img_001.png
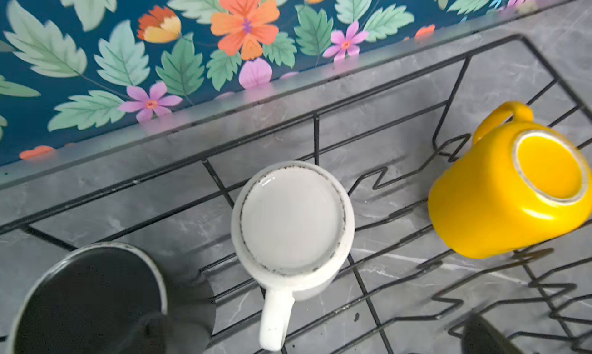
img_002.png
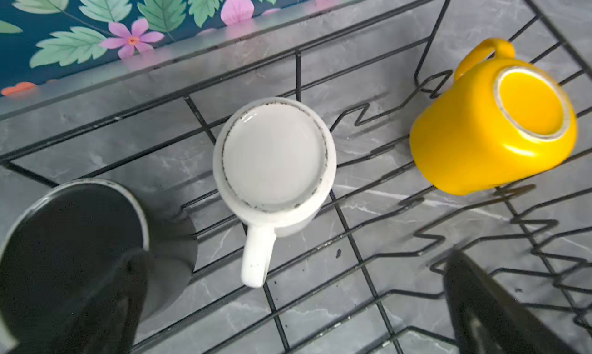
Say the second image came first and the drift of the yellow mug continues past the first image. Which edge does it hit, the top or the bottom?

the bottom

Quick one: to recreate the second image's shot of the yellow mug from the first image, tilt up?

no

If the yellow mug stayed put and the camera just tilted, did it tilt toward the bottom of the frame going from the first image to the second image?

yes

